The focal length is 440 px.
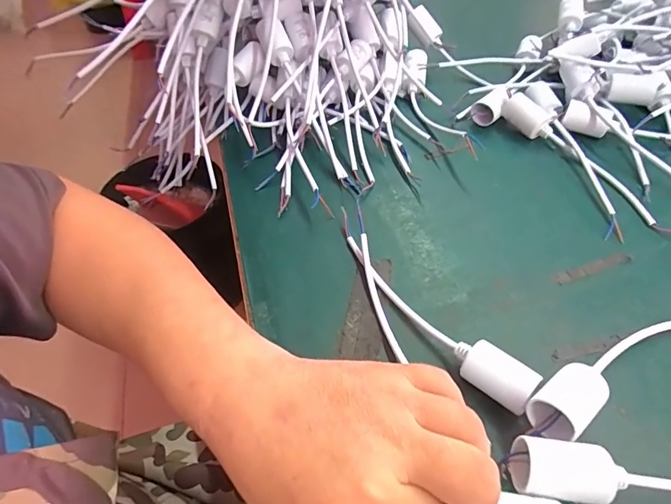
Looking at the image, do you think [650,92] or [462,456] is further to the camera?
[650,92]

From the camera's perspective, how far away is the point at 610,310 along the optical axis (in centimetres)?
32.3

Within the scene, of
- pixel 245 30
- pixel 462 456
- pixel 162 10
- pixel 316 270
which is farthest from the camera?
pixel 245 30

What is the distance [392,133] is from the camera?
46.6cm

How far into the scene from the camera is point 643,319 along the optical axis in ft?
1.039

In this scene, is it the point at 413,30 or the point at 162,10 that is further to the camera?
the point at 413,30

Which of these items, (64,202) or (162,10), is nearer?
(64,202)

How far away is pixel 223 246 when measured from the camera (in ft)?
3.178

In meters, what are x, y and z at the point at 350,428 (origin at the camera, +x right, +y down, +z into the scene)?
(0.007, 0.075, 0.189)

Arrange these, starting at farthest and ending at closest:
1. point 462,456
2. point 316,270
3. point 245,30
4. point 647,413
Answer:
point 245,30 → point 316,270 → point 647,413 → point 462,456

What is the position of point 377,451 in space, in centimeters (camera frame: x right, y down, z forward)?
(1.7, 8.1, 18.1)

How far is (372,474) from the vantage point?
6.95 inches

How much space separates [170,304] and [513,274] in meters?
0.256

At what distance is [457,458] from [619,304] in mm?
221

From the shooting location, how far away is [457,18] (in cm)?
108.1

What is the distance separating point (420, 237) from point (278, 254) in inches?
4.86

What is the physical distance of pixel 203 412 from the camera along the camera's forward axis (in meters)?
0.209

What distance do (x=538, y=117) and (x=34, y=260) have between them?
448 millimetres

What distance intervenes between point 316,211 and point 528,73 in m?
0.330

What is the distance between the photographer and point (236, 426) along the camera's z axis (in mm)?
200

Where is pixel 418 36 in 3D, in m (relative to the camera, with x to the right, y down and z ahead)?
(0.104, -0.270, 0.554)

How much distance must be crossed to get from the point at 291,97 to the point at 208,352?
0.330 meters

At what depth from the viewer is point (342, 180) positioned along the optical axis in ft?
1.400
